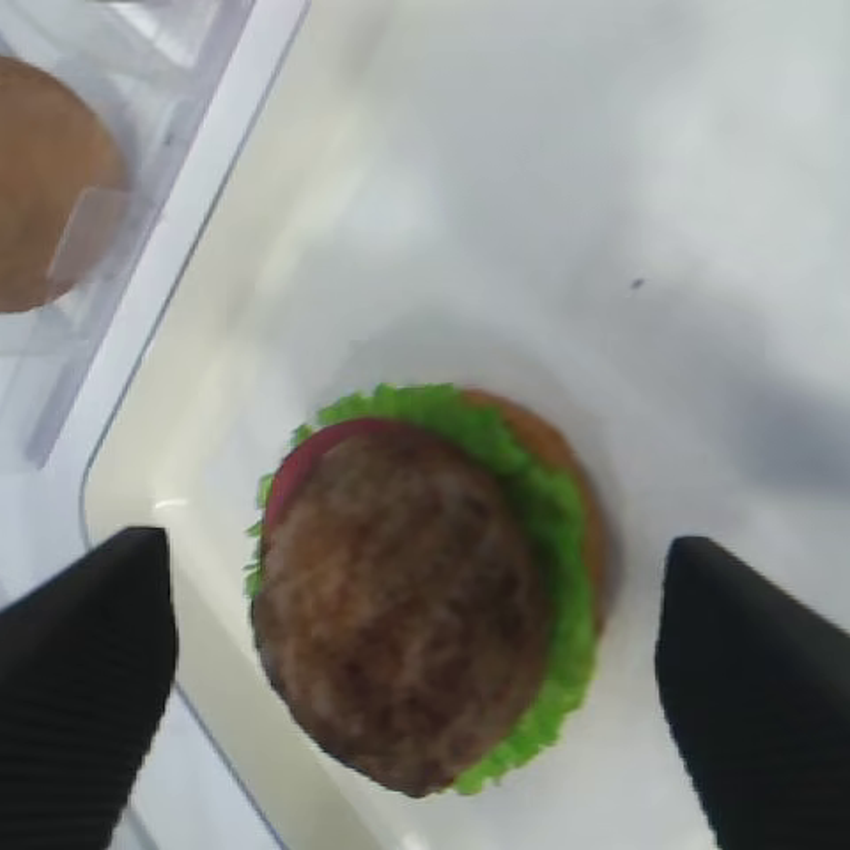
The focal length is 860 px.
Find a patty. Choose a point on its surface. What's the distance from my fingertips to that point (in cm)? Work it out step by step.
Where the fingertips would meet: at (426, 575), depth ≈ 12.2 cm
Patty: at (402, 606), depth ≈ 20.9 cm
Ahead = object depth - fingertip depth = 20.9 - 12.2 = 8.7 cm
Right of the fingertips ≈ -0.6 cm
Down from the fingertips ≈ 2.5 cm
Total distance = √(ahead² + right² + down²) = √(8.7² + (-0.6)² + 2.5²) = 9.1 cm
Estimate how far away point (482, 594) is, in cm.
21.1
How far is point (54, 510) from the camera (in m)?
0.394
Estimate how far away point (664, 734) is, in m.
0.229
